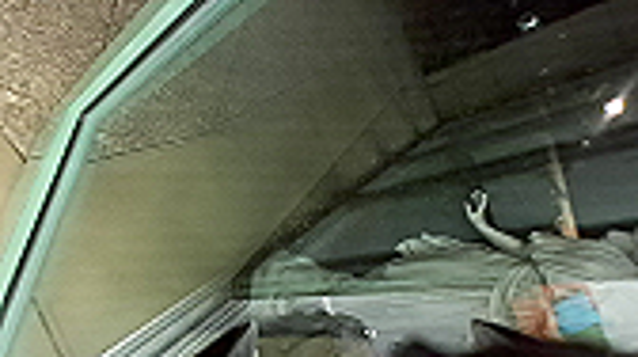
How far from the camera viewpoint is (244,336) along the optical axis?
0.117 metres

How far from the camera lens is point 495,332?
108 millimetres
